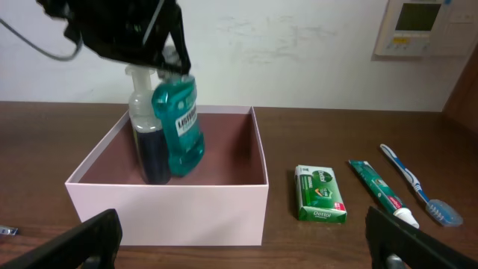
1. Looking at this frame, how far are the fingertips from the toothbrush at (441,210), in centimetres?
35.1 cm.
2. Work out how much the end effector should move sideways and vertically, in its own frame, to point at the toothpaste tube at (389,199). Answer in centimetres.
20.2 cm to the right; 14.1 cm down.
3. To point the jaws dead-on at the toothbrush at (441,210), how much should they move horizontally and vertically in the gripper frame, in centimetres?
26.5 cm to the right; 15.0 cm down.
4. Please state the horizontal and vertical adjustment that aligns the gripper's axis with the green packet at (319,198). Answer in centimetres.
10.4 cm to the right; 13.2 cm down.
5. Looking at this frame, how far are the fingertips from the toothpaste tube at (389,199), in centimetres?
30.8 cm.
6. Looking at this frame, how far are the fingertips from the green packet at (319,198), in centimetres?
24.3 cm.
